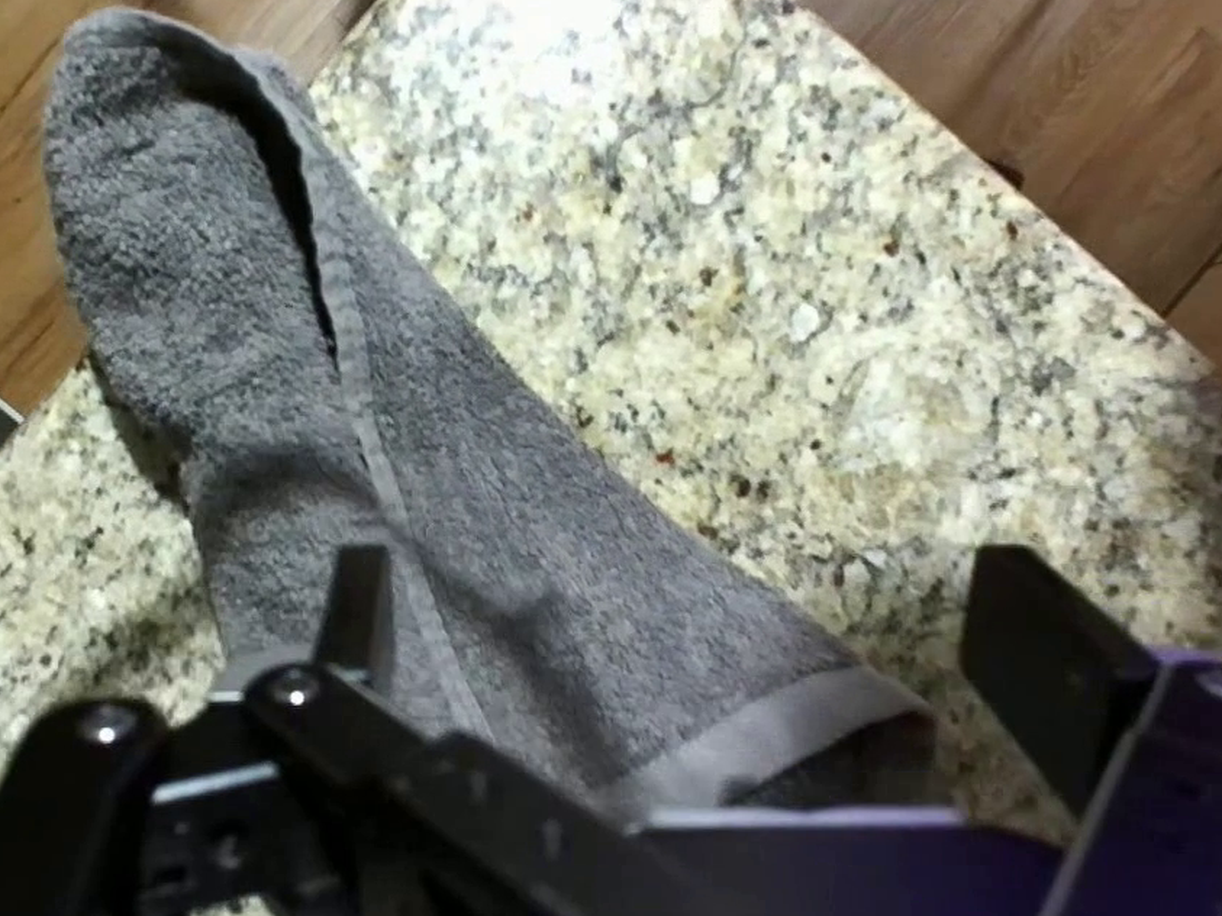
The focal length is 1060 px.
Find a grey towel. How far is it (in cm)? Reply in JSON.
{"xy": [297, 364], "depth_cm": 28.1}
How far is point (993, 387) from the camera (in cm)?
35.7
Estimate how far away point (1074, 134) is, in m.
1.20
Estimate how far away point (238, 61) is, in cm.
26.8
